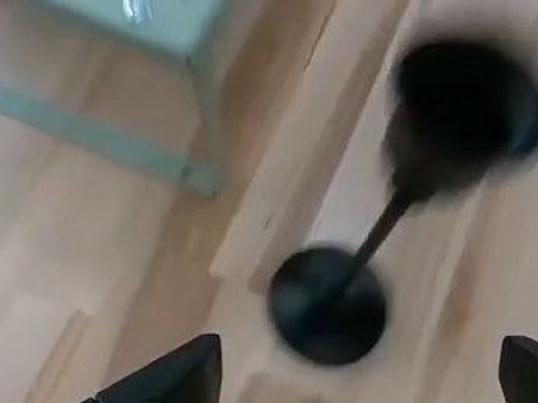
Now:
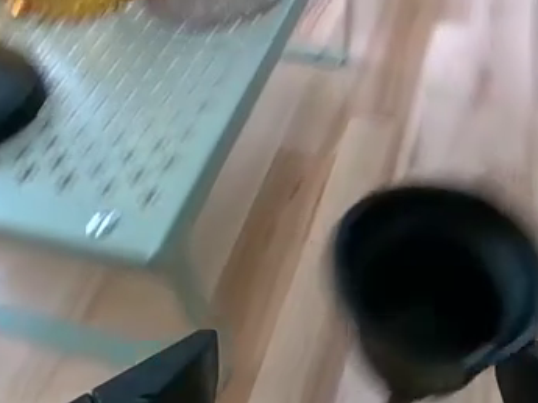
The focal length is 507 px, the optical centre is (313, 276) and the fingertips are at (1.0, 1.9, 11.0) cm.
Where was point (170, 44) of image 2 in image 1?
out of view
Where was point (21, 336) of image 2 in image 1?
[13, 113]
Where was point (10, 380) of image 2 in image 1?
[4, 156]
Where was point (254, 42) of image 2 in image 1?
out of view
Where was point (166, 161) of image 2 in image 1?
out of view
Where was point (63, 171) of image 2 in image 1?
out of view
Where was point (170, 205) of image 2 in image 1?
out of view
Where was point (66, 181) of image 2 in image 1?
out of view
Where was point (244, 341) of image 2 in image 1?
[236, 154]
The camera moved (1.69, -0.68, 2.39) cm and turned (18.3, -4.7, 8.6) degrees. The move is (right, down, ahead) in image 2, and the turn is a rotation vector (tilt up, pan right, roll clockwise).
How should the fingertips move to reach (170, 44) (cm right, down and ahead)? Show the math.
Same point in image 1: out of view, so can't triangulate
Depth ≈ 21.9 cm
Right of the camera = (x - centre x) * depth / focal length = (170 - 313) * 21.9 / 507 = -6.2 cm
Down from the camera = (y - centre y) * depth / focal length = (44 - 276) * 21.9 / 507 = -10.0 cm
Offset = (right, down, depth) - fingertips = (-6.2, -10.0, 21.9) - (1.0, 1.9, 11.0) = (-7.2, -11.9, 10.9) cm
Would closing now pinch that exact spot? no
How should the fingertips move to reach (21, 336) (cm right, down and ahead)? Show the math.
Same point in image 1: (13, 113)
Lens distortion: small
With the camera's turn undone = (13, 113) rotated by (-18.3, 4.7, -8.6) degrees = (68, 322)
Parallax in x = 68 - 21 = 47 px
Pixels from centre = 68 - 313 = -245 px
Depth = (focal length * move right - pixels from centre * move ahead) / parallax = (507 * 1.69 - (-245) * 2.39) / 47 = (856.83 - (-585.55)) / 47 = 1442.38 / 47 = 30.7 cm
Right of the camera ≈ -17.9 cm
Down from the camera ≈ 3.7 cm
Offset = (right, down, depth) - fingertips = (-17.9, 3.7, 30.7) - (1.0, 1.9, 11.0) = (-18.9, 1.8, 19.7) cm
Would closing now pinch that exact spot? no
